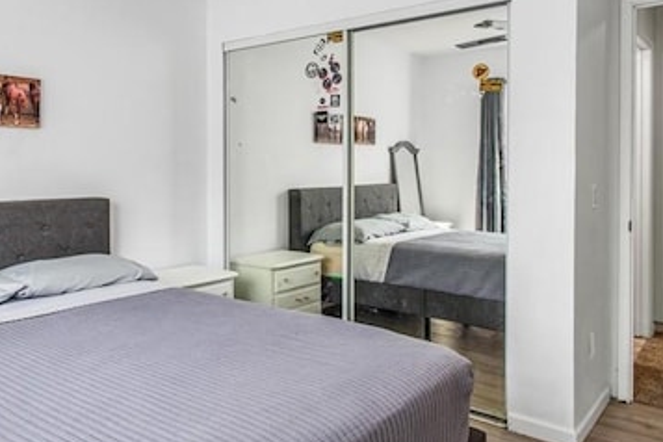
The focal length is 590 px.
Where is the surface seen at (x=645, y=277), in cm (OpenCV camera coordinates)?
(218, 38, 468)

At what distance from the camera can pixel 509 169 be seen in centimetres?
301

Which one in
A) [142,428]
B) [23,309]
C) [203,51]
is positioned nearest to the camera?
[142,428]

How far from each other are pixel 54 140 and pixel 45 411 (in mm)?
2088

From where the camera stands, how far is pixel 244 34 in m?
3.90

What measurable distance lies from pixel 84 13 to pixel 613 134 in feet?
9.84

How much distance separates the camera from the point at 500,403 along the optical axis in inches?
127

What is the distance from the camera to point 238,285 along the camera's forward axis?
4.07 m

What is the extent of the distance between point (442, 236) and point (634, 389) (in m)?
1.39

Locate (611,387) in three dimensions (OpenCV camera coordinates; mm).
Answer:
(1486, 888, 3588)

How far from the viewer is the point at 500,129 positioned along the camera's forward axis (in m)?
3.11

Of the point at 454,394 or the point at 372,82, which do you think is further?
the point at 372,82

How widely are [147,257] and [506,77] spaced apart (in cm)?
236

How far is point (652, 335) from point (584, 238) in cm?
225

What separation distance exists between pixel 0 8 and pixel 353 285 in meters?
2.51

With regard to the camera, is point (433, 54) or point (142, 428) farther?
point (433, 54)

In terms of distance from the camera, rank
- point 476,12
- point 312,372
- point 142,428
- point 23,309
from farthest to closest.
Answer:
point 476,12, point 23,309, point 312,372, point 142,428

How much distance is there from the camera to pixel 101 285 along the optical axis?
2.77 m

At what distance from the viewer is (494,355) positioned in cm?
337

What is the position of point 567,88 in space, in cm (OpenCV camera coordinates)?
(103, -60, 281)

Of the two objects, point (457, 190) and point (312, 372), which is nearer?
point (312, 372)

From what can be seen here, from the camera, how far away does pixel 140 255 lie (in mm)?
3691

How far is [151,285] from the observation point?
2945 mm
